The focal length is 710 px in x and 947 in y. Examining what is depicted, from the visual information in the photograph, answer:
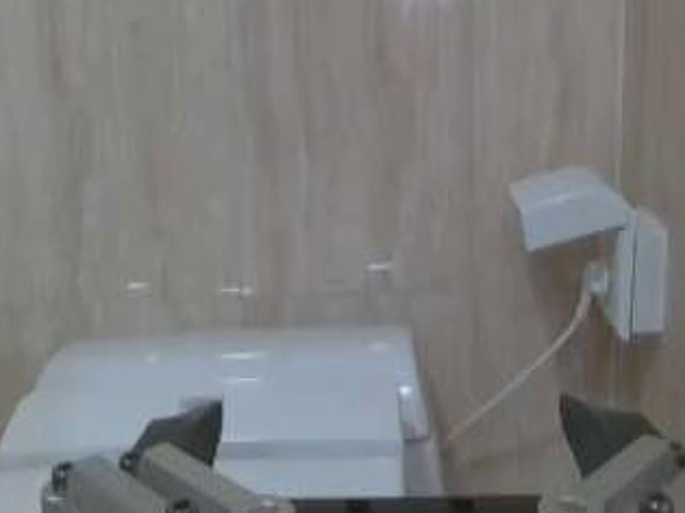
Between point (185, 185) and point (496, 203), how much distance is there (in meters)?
0.396

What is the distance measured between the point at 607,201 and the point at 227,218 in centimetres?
46.1

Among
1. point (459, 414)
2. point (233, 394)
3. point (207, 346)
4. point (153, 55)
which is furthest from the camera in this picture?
point (459, 414)

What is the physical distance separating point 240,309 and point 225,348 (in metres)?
0.141

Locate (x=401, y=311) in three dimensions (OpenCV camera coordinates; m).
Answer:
(0.077, 0.053, 0.920)

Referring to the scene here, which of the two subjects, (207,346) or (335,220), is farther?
(335,220)

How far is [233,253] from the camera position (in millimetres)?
913

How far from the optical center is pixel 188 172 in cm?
89.4

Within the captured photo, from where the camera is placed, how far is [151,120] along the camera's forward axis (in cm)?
88.2

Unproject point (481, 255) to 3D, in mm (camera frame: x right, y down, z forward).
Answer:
(180, -2, 904)

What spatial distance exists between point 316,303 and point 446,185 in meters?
0.204

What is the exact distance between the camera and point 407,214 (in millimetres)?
896

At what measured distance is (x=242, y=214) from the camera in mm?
902

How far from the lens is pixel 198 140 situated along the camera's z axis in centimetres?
88.5

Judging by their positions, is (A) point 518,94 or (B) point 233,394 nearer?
(B) point 233,394

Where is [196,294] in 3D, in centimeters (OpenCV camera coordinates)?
(-18.9, 3.6, 92.5)

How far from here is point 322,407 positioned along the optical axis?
673 millimetres

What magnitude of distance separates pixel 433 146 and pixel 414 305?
0.158 m

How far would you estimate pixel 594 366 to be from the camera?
2.993 ft

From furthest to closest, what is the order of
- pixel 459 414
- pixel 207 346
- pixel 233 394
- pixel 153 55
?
pixel 459 414 > pixel 153 55 > pixel 207 346 > pixel 233 394

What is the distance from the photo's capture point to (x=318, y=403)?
677mm

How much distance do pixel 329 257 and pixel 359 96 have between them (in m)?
0.160

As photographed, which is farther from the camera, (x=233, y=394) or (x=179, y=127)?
(x=179, y=127)
